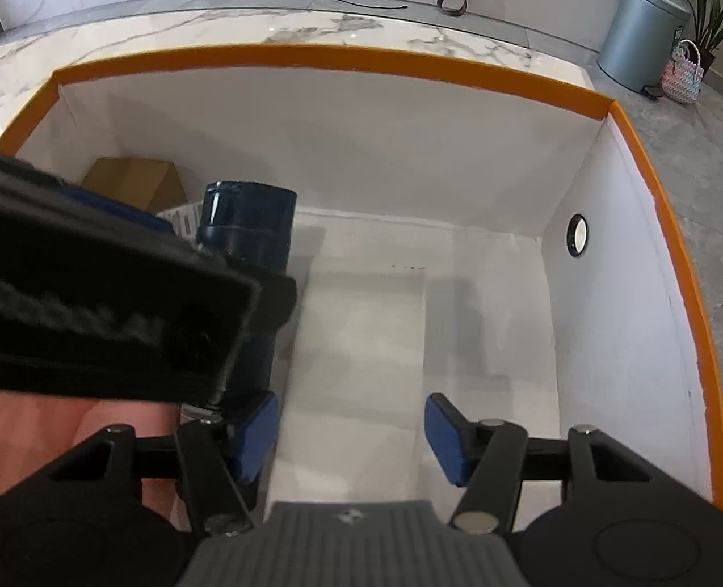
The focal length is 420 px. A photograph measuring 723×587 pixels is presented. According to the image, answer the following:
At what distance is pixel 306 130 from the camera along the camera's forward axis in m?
0.20

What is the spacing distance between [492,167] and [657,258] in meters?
0.10

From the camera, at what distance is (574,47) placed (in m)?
1.25

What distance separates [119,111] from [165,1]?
175.4 centimetres

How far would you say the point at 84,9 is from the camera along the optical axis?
1.40 metres

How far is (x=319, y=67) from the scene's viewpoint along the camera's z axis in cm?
16.9

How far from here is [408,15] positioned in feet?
4.08

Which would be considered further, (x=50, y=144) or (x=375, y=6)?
(x=375, y=6)

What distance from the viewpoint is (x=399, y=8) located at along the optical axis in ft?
4.17

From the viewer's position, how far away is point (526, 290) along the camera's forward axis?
236mm

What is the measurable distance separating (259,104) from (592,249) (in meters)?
0.18

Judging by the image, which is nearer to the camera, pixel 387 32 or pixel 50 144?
pixel 50 144

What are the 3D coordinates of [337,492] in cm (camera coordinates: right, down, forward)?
(-0.8, 7.3, 14.5)

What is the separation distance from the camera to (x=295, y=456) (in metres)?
0.15

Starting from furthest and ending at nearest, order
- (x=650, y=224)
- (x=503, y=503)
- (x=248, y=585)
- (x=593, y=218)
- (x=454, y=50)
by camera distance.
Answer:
(x=454, y=50) > (x=593, y=218) > (x=650, y=224) > (x=503, y=503) > (x=248, y=585)

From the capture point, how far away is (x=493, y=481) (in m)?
0.07

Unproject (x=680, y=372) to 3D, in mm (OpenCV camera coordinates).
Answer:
(107, 26, 111)

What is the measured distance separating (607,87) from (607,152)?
1351 mm

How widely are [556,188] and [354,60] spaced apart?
0.13m

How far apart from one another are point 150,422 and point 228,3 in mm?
1666

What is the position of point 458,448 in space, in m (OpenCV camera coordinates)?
(0.024, 0.038, 0.097)

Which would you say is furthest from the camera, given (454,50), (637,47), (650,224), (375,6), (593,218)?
(375,6)

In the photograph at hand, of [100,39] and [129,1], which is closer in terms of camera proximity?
[100,39]
